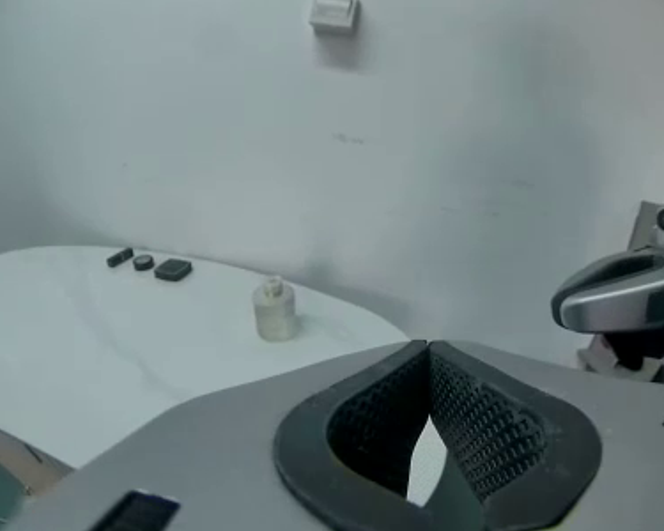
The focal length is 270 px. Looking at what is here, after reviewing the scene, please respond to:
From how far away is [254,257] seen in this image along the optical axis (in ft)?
2.284

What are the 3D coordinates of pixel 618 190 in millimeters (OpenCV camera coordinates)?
(832, -190, 472)

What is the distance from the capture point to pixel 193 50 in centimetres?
50.4

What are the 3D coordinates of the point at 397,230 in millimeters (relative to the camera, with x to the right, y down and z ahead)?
(153, -80, 620)

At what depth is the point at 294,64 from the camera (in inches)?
19.32

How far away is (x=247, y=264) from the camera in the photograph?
70.7 cm

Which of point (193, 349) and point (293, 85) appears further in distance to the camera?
point (293, 85)

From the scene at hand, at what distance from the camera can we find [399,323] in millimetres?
734

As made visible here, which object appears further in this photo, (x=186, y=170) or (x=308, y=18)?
(x=186, y=170)

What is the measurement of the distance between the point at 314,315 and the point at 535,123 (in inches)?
26.52

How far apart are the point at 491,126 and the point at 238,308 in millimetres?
673

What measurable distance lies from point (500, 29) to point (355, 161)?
47.1 centimetres

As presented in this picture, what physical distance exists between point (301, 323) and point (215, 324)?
6.16 inches

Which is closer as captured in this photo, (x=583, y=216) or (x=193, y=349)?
(x=193, y=349)

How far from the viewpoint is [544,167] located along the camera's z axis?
49.2cm

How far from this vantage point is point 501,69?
413 millimetres

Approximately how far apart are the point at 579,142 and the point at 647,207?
1.254ft

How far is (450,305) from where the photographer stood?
694mm

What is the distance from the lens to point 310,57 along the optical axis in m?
0.479

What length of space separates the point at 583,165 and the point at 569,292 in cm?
66.7

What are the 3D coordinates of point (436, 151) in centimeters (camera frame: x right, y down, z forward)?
(22.4, -25.4, 52.5)
